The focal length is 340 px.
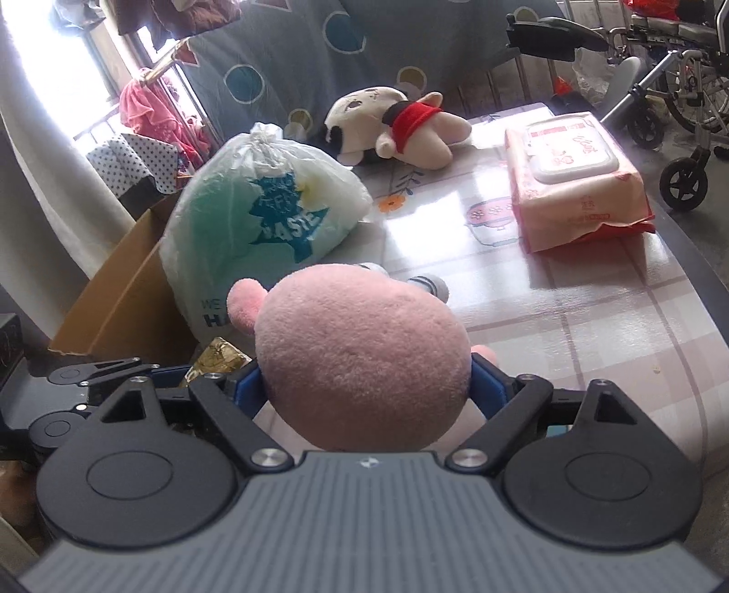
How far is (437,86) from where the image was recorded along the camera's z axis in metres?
1.352

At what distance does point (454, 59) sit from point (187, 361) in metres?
1.531

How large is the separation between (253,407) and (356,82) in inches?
65.07

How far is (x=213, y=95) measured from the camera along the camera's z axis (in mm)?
1551

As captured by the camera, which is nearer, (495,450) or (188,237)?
(495,450)

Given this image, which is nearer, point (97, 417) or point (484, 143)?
point (97, 417)

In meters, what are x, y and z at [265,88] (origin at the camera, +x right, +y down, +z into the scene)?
(-0.532, -1.037, 1.498)

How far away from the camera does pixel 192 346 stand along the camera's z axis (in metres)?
0.433

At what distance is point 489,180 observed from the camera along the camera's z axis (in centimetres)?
37.1

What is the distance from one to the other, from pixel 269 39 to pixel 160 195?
0.929m

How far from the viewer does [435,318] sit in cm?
12.0

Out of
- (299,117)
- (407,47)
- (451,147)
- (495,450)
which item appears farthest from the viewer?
(299,117)

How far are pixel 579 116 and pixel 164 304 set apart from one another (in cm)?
56.1

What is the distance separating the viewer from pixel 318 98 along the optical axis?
150.1 cm

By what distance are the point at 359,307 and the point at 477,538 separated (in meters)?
0.084

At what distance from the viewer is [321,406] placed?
0.367 feet

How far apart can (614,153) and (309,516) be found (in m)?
0.329

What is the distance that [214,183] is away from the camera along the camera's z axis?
0.292 metres

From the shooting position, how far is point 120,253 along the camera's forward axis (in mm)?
591

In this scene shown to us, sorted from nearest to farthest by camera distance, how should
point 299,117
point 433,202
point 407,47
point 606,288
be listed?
point 606,288, point 433,202, point 407,47, point 299,117

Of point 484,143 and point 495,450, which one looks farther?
point 484,143

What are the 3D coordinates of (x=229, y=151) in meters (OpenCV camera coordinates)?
(-0.143, -0.142, 0.313)

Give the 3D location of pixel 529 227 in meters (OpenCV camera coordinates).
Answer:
(0.127, -0.049, 0.247)
